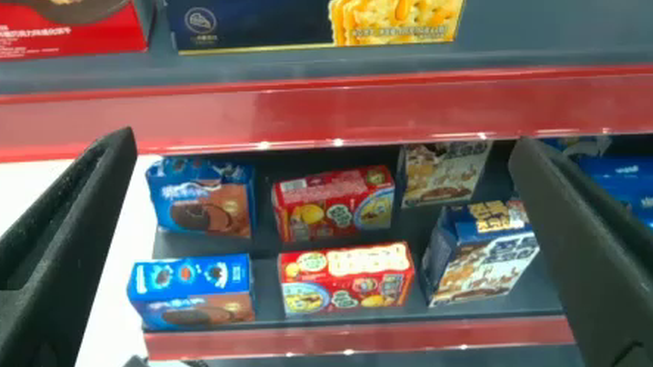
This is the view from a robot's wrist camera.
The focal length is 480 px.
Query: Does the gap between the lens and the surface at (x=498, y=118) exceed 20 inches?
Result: Nope
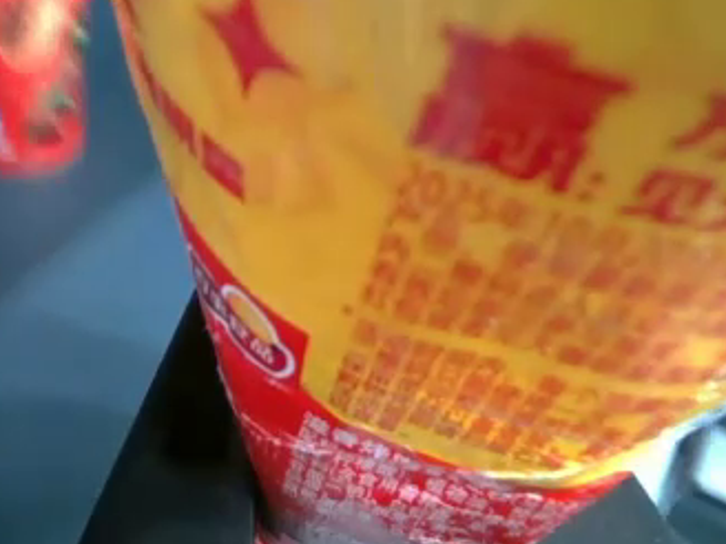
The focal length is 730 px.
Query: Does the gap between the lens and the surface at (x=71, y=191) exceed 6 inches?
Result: Yep
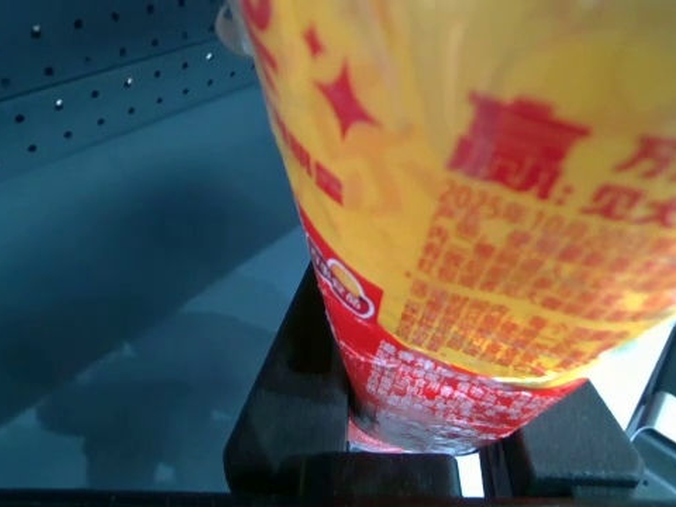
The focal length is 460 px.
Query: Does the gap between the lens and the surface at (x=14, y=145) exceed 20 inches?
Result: Nope
